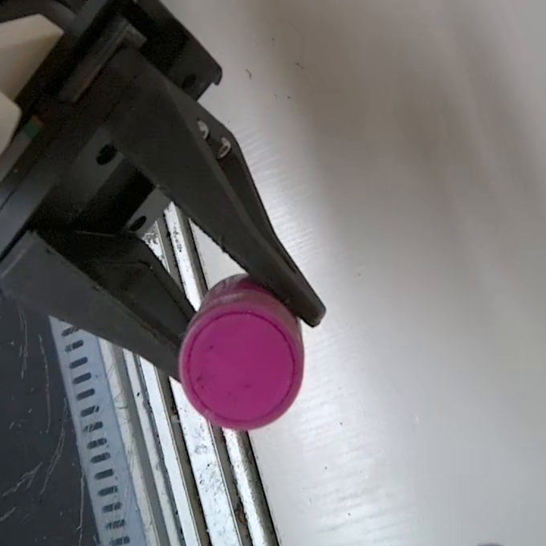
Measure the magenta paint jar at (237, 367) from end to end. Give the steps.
True size ≈ 3.5 cm
Opposite edges: (206, 419), (279, 301)
Size in pixels = √((279 - 206)² + (419 - 301)²) = 139 px
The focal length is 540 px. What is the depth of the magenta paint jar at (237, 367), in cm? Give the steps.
Depth = focal length · true size / size in pixels = 540 · 3.5 / 139 = 13.6 cm
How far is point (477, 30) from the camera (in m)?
0.295
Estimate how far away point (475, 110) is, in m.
0.295
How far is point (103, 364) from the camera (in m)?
0.376
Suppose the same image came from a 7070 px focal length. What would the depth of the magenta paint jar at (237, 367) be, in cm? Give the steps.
Depth = focal length · true size / size in pixels = 7070 · 3.5 / 139 = 178.0 cm
